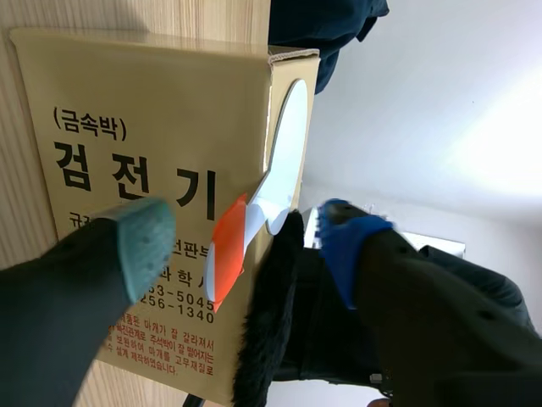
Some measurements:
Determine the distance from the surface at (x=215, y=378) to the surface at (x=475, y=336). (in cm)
13.5 centimeters
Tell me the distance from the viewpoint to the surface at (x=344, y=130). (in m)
1.689 meters
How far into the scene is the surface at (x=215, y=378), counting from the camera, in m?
0.164 meters
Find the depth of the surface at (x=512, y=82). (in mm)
1127 millimeters
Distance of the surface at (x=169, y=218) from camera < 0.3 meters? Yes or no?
yes
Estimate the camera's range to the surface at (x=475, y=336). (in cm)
6.7 centimeters
